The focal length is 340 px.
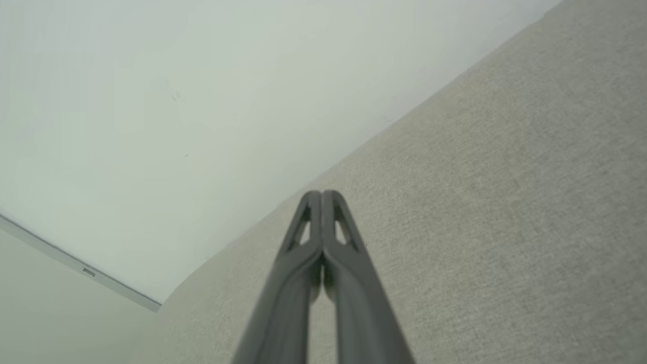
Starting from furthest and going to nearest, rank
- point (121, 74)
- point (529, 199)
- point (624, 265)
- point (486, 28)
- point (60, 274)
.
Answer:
1. point (60, 274)
2. point (121, 74)
3. point (486, 28)
4. point (529, 199)
5. point (624, 265)

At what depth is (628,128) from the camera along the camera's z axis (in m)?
0.208

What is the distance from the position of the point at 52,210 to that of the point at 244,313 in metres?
0.822

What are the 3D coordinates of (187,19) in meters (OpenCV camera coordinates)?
(-0.233, -0.279, 0.573)

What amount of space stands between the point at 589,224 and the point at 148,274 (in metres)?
1.103

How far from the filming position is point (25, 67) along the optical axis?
26.05 inches

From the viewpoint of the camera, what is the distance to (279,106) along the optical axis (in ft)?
2.127

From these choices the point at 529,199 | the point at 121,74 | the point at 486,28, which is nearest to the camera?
the point at 529,199

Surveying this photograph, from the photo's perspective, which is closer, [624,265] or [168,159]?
[624,265]

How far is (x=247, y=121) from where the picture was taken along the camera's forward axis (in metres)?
0.675

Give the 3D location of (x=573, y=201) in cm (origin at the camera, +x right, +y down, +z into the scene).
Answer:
(15.1, 1.2, 20.3)

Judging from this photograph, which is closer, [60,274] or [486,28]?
[486,28]

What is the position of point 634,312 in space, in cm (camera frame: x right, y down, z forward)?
(14.5, 6.1, 15.3)

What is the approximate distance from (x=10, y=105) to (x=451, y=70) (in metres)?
0.926

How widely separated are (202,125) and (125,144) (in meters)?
0.201

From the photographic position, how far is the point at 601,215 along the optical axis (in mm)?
187

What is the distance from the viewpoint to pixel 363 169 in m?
0.430

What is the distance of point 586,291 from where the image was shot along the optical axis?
0.562 feet

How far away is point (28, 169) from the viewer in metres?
0.824

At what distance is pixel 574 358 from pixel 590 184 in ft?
0.339

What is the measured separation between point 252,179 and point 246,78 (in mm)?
230

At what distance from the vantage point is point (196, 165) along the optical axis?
752 millimetres

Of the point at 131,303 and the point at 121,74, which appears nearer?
the point at 121,74
